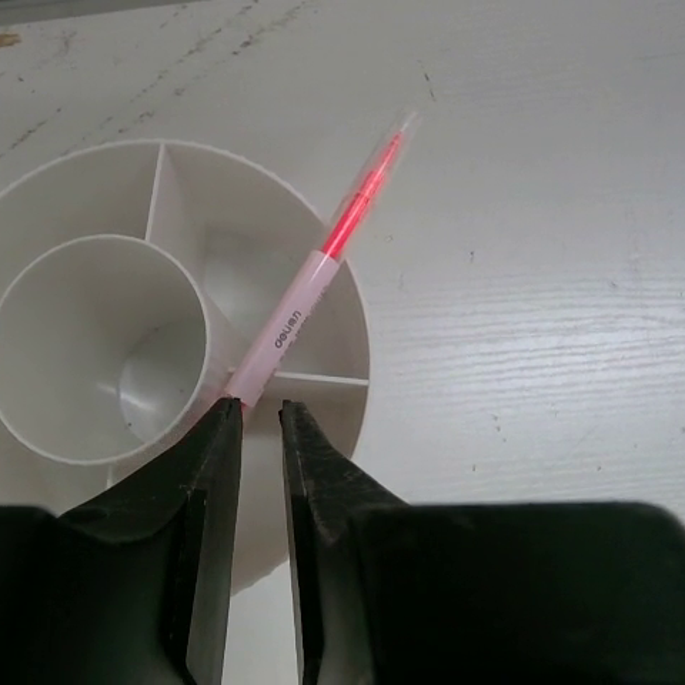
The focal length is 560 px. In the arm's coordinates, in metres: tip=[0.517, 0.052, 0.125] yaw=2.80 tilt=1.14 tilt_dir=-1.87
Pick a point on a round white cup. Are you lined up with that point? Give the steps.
Round white cup: at (107, 271)
Going straight down, the gripper lands at: (271, 422)
Gap right in the image ≈ -0.046 m
Gap up in the image ≈ 0.044 m
Image right, in the arm's axes = (cos(yaw), sin(yaw)) = (cos(2.80), sin(2.80)) = (-0.942, 0.335)
Image up, in the arm's axes = (-sin(yaw), cos(yaw)) = (-0.335, -0.942)
Move = gap right × image right + gap up × image up = -0.046 × (-0.942, 0.335) + 0.044 × (-0.335, -0.942) = (0.029, -0.057) m
Target = tip + move = (0.517, 0.052) + (0.029, -0.057) = (0.546, -0.005) m
Length of the move = √(0.029² + (-0.057)²) = 0.064 m
Lined up (within 0.02 m)? 0.064 ≥ 0.02, so no
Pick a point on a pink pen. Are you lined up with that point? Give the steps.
Pink pen: at (316, 271)
Going straight down, the gripper lands at: (271, 422)
Gap right in the image ≈ 0.016 m
Gap up in the image ≈ 0.043 m
Image right, in the arm's axes = (cos(yaw), sin(yaw)) = (cos(2.80), sin(2.80)) = (-0.942, 0.335)
Image up, in the arm's axes = (-sin(yaw), cos(yaw)) = (-0.335, -0.942)
Move = gap right × image right + gap up × image up = 0.016 × (-0.942, 0.335) + 0.043 × (-0.335, -0.942) = (-0.029, -0.035) m
Target = tip + move = (0.517, 0.052) + (-0.029, -0.035) = (0.488, 0.017) m
Length of the move = √((-0.029)² + (-0.035)²) = 0.045 m
Lined up (within 0.02 m)? 0.045 ≥ 0.02, so no
